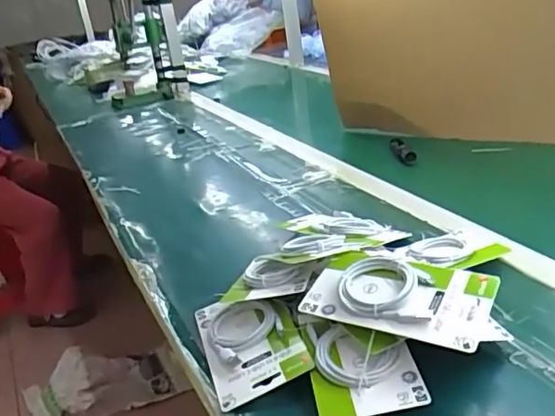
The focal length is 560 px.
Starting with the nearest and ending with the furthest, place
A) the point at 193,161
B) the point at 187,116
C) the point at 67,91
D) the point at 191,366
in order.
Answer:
1. the point at 191,366
2. the point at 193,161
3. the point at 187,116
4. the point at 67,91

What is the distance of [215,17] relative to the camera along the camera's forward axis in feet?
8.641

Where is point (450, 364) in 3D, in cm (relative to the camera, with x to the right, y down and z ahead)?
(17.1, 15.4, 54.9)

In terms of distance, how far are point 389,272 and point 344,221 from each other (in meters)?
0.237

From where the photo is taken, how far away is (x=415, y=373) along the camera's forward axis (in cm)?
52.1

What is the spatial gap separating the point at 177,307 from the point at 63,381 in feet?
3.408

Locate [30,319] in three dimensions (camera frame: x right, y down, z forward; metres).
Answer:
(-0.887, 0.400, 2.018)

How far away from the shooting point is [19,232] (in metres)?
2.002

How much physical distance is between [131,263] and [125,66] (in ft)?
4.795

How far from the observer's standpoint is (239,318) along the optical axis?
25.41 inches

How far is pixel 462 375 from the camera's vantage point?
0.540m

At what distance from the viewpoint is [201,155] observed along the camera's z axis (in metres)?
1.263

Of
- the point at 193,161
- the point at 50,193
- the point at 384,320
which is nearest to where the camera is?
the point at 384,320

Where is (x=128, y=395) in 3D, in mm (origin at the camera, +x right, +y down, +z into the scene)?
(-421, 529, 1585)

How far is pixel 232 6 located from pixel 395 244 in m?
2.192

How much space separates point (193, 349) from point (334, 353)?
16.8 centimetres

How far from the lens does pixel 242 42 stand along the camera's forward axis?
243.7 cm

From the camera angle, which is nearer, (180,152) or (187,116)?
(180,152)

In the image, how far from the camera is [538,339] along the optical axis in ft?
1.883

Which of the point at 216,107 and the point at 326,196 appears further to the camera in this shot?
the point at 216,107

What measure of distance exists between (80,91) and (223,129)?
1156 millimetres

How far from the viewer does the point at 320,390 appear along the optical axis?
0.523 m

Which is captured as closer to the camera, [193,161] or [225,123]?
[193,161]
